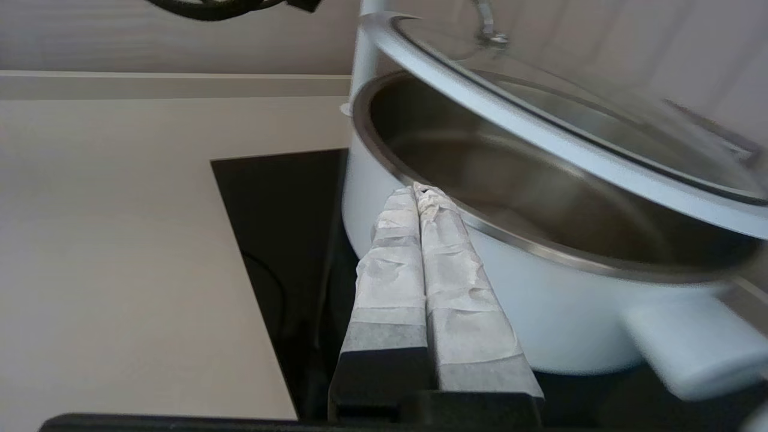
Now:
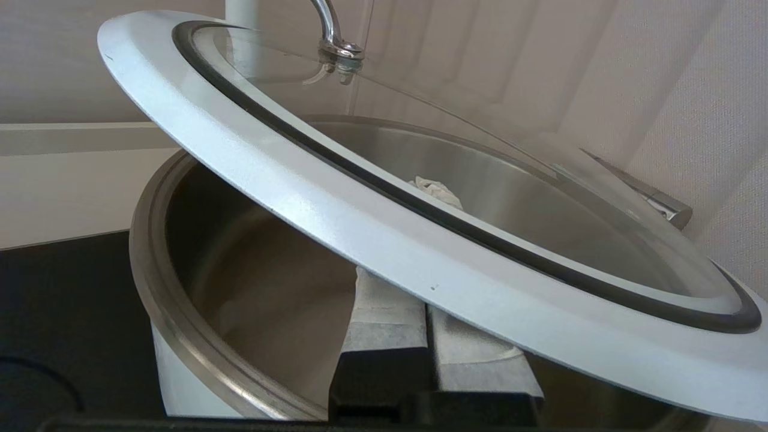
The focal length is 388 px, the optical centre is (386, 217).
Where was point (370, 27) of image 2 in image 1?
out of view
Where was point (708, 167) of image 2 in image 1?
out of view
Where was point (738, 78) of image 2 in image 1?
out of view
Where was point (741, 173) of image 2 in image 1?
out of view
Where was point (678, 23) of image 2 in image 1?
out of view
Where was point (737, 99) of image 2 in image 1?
out of view
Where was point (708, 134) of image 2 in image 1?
out of view
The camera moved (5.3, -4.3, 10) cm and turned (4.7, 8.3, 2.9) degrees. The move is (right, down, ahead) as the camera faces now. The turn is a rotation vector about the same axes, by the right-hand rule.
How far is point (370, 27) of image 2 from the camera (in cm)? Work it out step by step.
In image 1: out of view, so can't triangulate
Depth ≈ 61.2 cm
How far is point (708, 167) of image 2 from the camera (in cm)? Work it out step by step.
In image 1: out of view, so can't triangulate
Depth ≈ 30.1 cm
